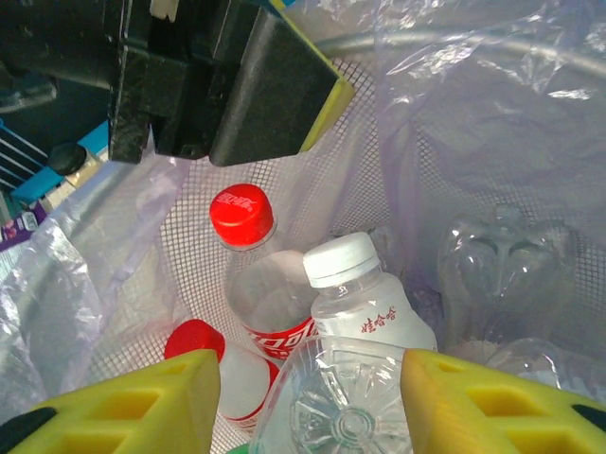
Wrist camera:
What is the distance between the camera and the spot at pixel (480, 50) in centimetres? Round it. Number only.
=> 13
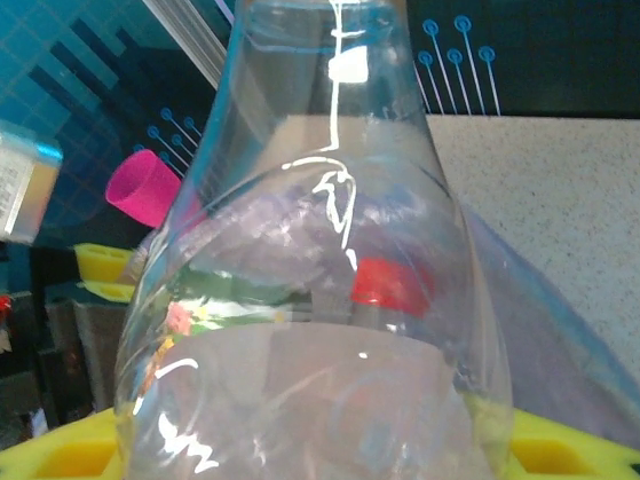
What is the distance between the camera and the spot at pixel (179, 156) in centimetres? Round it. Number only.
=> 73
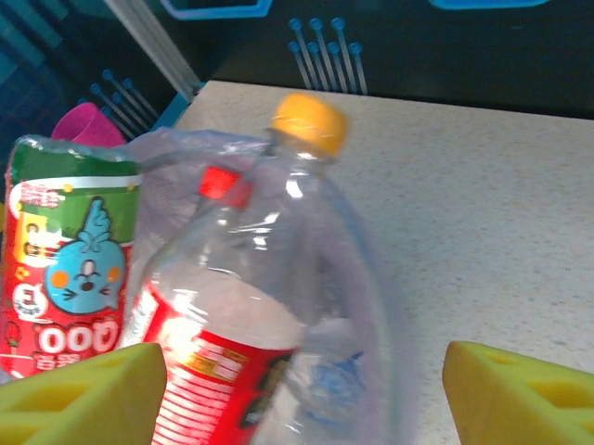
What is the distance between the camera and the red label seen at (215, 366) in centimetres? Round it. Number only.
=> 13
